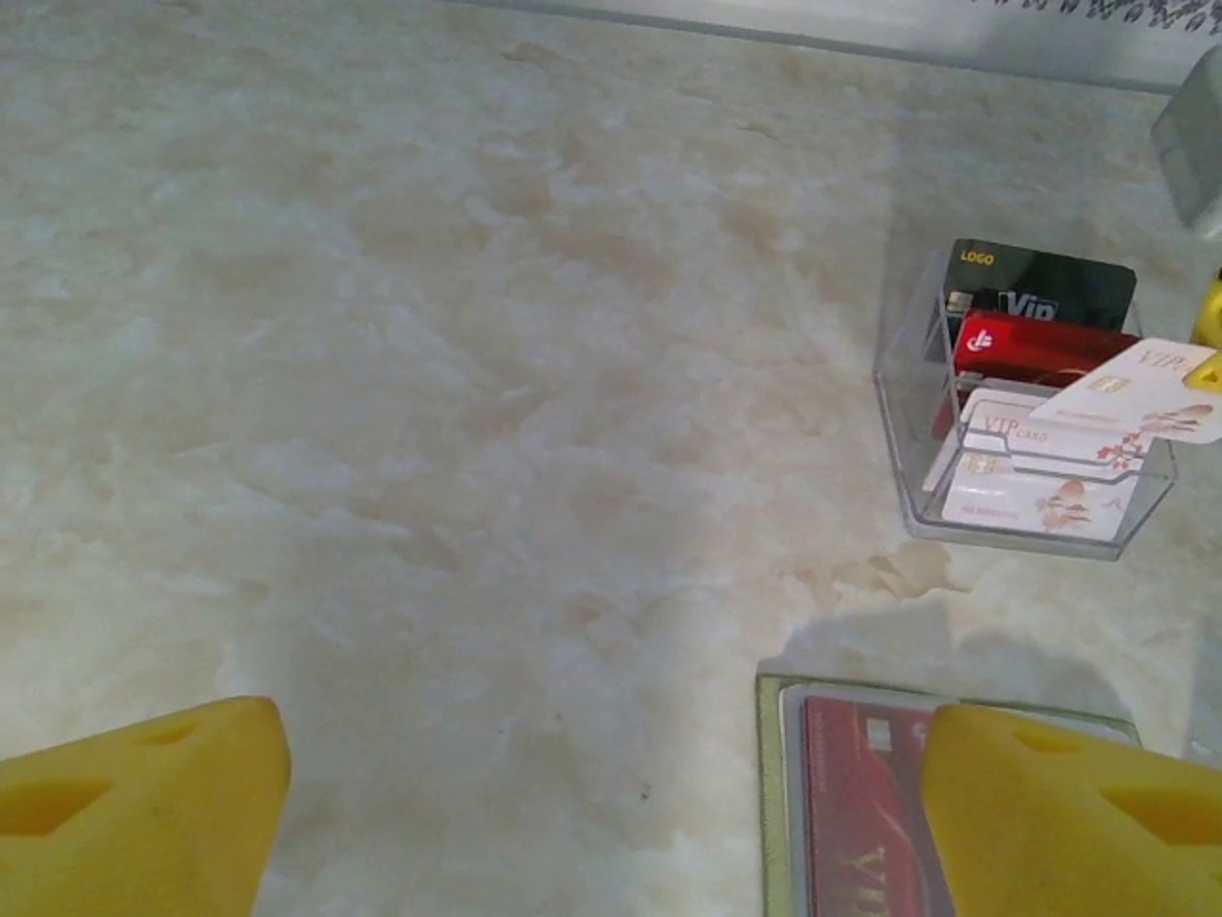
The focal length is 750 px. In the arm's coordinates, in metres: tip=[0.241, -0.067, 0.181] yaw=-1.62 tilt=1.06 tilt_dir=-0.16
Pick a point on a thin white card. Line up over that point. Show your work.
Thin white card: pixel (1138, 392)
Spot straight below the gripper: (494, 878)
Error right in the picture ≈ 0.214 m
Error up in the picture ≈ 0.153 m
Picture right, in the arm's axes = (cos(yaw), sin(yaw)) = (cos(-1.62), sin(-1.62)) = (-0.049, -0.999)
Picture up, in the arm's axes = (-sin(yaw), cos(yaw)) = (0.999, -0.049)
Move = error right × picture right + error up × picture up = 0.214 × (-0.049, -0.999) + 0.153 × (0.999, -0.049) = (0.142, -0.221) m
Goal = tip + move = (0.241, -0.067) + (0.142, -0.221) = (0.383, -0.288) m
Length of the move = √(0.142² + (-0.221)²) = 0.263 m
Lined up before the move (within 0.02 m)? 0.263 ≥ 0.02, so no
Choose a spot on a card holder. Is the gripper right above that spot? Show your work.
Card holder: pixel (779, 803)
Spot straight below the gripper: (494, 878)
Error right in the picture ≈ 0.097 m
Error up in the picture ≈ 0.026 m
Picture right, in the arm's axes = (cos(yaw), sin(yaw)) = (cos(-1.62), sin(-1.62)) = (-0.049, -0.999)
Picture up, in the arm's axes = (-sin(yaw), cos(yaw)) = (0.999, -0.049)
Move = error right × picture right + error up × picture up = 0.097 × (-0.049, -0.999) + 0.026 × (0.999, -0.049) = (0.021, -0.098) m
Goal = tip + move = (0.241, -0.067) + (0.021, -0.098) = (0.262, -0.165) m
Length of the move = √(0.021² + (-0.098)²) = 0.100 m
Lined up (within 0.02 m)? 0.100 ≥ 0.02, so no
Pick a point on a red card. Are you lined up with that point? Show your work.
Red card: pixel (867, 822)
Spot straight below the gripper: (494, 878)
Error right in the picture ≈ 0.123 m
Error up in the picture ≈ 0.019 m
Picture right, in the arm's axes = (cos(yaw), sin(yaw)) = (cos(-1.62), sin(-1.62)) = (-0.049, -0.999)
Picture up, in the arm's axes = (-sin(yaw), cos(yaw)) = (0.999, -0.049)
Move = error right × picture right + error up × picture up = 0.123 × (-0.049, -0.999) + 0.019 × (0.999, -0.049) = (0.013, -0.124) m
Goal = tip + move = (0.241, -0.067) + (0.013, -0.124) = (0.254, -0.191) m
Length of the move = √(0.013² + (-0.124)²) = 0.125 m
Lined up (within 0.02 m)? 0.125 ≥ 0.02, so no
